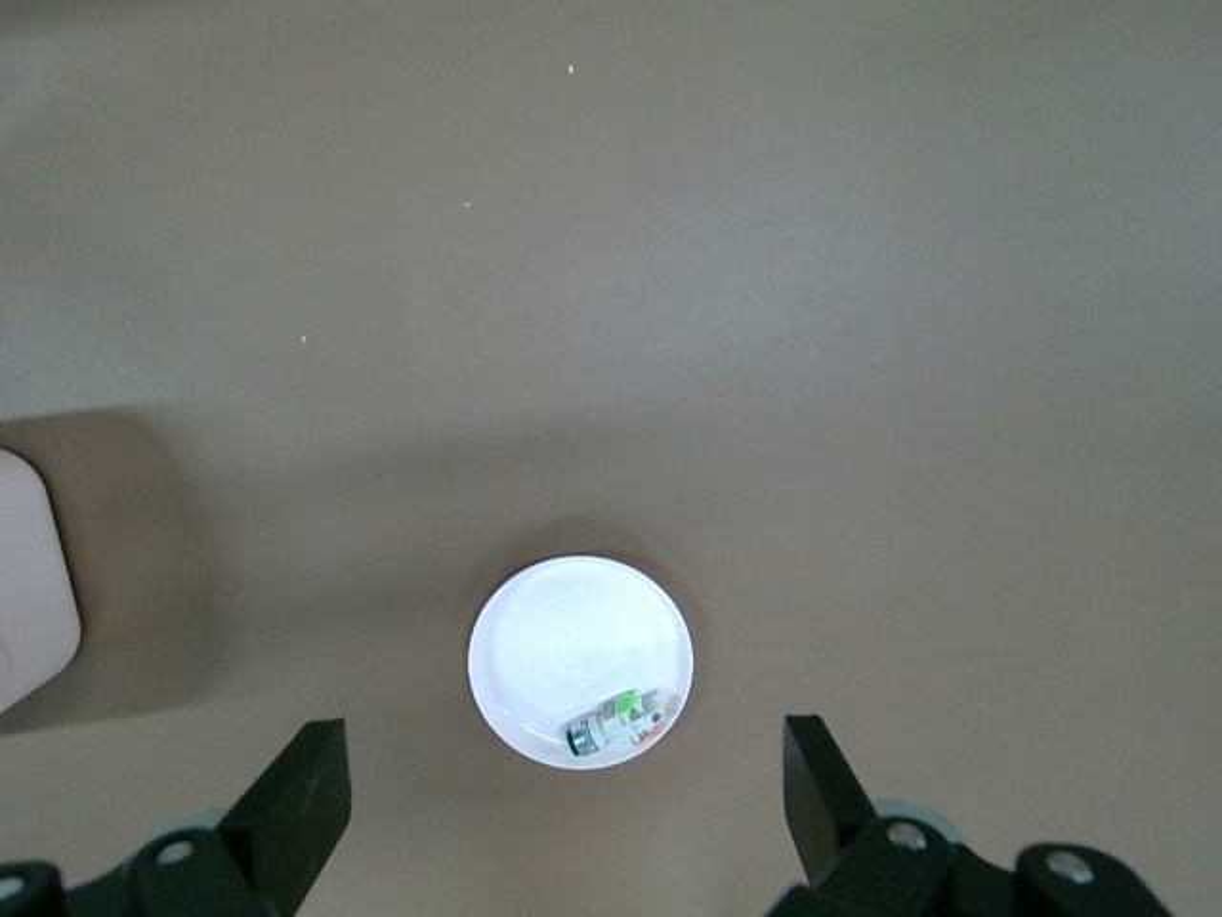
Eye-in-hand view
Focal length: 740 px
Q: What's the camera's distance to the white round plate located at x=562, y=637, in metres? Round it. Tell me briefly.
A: I'd estimate 0.62 metres.
